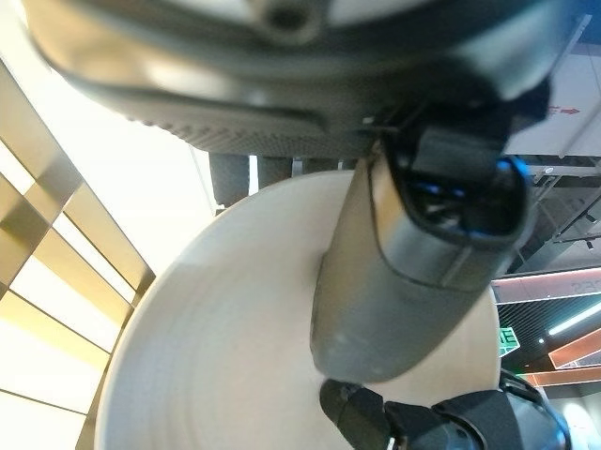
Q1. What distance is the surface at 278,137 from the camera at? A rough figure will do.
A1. 6 cm from the camera.

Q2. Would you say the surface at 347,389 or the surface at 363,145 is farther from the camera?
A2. The more distant is the surface at 347,389.

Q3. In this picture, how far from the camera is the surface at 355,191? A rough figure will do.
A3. It's 7 cm away.

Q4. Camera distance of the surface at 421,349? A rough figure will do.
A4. About 9 cm.

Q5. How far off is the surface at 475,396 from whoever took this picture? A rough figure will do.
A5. The surface at 475,396 sits about 17 cm away.

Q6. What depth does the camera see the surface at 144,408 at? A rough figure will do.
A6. Roughly 10 cm.

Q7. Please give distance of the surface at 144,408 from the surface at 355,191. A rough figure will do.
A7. Roughly 11 cm in a straight line.

